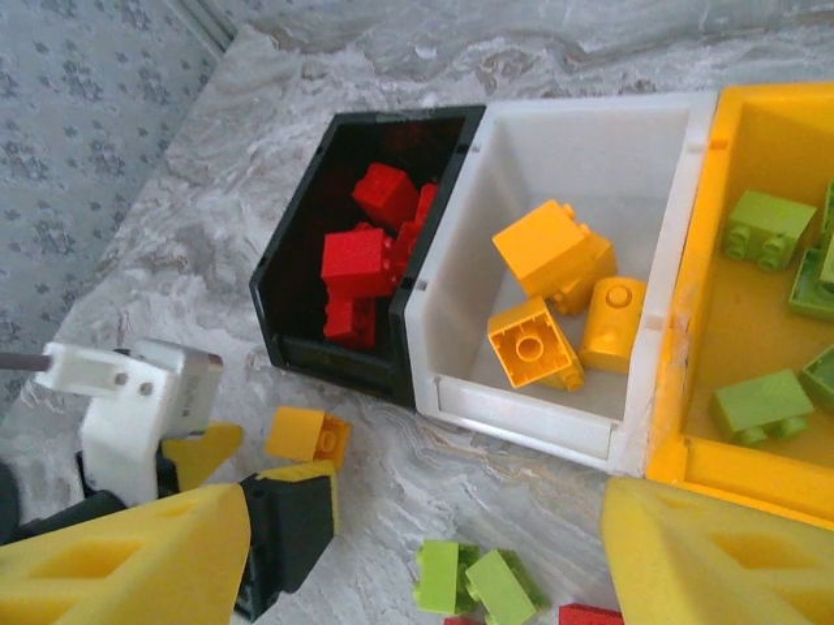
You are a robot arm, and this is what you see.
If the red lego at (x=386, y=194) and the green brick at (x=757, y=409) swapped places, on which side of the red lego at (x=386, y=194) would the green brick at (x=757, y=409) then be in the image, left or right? Left
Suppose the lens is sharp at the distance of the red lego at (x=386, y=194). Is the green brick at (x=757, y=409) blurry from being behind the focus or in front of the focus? In front of the focus
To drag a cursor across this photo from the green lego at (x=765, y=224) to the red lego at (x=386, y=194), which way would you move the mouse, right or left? Left
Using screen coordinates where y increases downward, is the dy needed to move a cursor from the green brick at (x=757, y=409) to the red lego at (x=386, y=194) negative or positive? Negative
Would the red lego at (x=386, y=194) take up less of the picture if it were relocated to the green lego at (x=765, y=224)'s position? No
